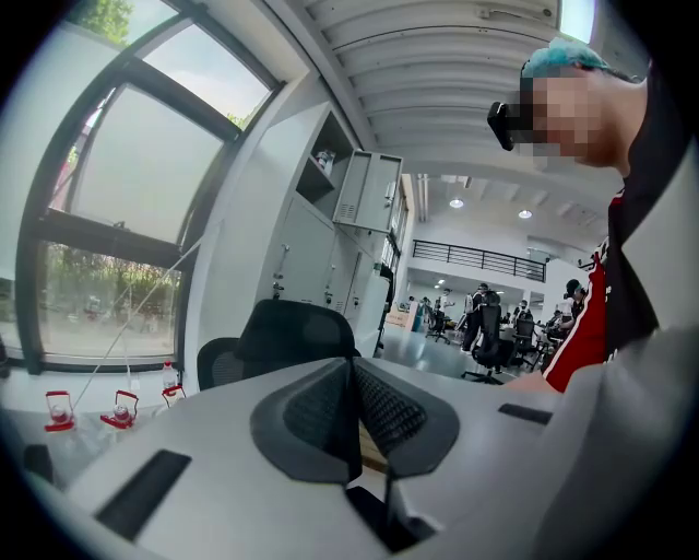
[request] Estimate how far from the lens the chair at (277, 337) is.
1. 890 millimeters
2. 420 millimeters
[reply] 2. 420 millimeters
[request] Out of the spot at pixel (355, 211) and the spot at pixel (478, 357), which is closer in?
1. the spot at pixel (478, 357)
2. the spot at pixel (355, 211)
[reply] 2. the spot at pixel (355, 211)
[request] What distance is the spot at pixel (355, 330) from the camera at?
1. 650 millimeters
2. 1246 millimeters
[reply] 2. 1246 millimeters
